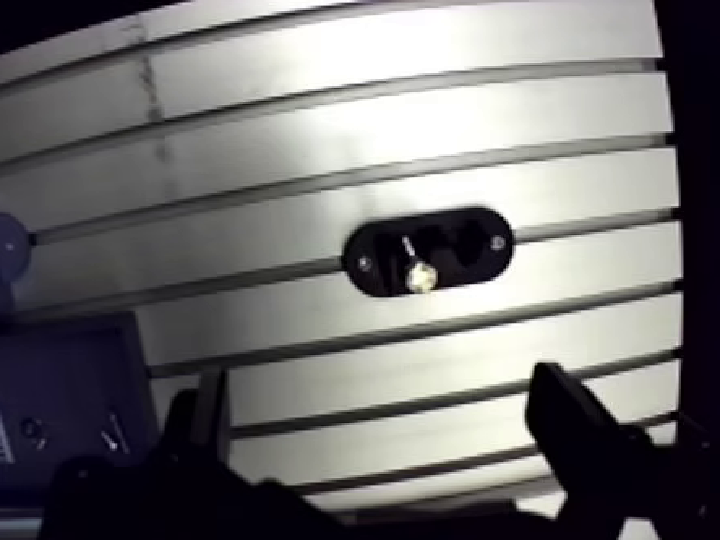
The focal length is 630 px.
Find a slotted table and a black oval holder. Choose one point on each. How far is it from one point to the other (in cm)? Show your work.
Slotted table: at (399, 132), depth ≈ 34.9 cm
Black oval holder: at (466, 279), depth ≈ 36.0 cm
Gap in the image plane ≈ 9.5 cm
Depth gap = 36.0 − 34.9 = 1.1 cm
Straight-line distance = √(gap in the image plane² + depth gap²) = √(9.5² + 1.1²) = 9.6 cm
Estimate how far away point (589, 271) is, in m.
0.363
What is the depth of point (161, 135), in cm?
35.9
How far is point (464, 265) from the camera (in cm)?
32.9
